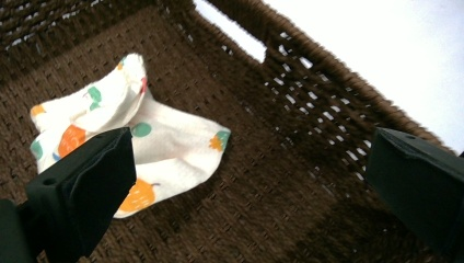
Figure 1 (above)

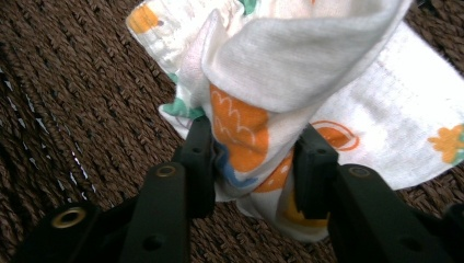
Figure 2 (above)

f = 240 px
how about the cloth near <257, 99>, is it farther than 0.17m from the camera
No
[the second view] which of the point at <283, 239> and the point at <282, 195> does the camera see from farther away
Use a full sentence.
Of the point at <283, 239> and the point at <282, 195>, the one sitting further away is the point at <283, 239>.
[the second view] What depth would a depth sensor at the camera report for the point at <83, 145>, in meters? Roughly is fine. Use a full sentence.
The distance from the camera to the point at <83, 145> comes out to 0.15m.
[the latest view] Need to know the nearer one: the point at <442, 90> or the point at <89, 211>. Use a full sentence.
Measured from the camera, the closer of the point at <442, 90> and the point at <89, 211> is the point at <89, 211>.
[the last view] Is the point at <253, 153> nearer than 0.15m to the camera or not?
Yes
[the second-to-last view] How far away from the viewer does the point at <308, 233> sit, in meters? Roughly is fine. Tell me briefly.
From the lens, the point at <308, 233> is about 0.19m away.
